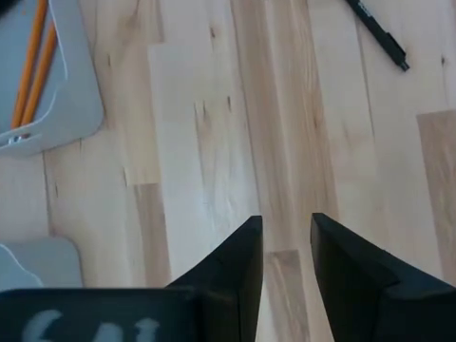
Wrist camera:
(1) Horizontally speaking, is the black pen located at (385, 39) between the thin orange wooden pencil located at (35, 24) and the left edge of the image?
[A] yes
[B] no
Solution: B
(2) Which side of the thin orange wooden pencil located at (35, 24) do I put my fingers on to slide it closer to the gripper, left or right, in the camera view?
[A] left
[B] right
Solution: A
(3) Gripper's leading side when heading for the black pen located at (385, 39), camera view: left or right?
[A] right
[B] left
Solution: A
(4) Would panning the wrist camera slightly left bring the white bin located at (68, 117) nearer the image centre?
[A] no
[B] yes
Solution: B
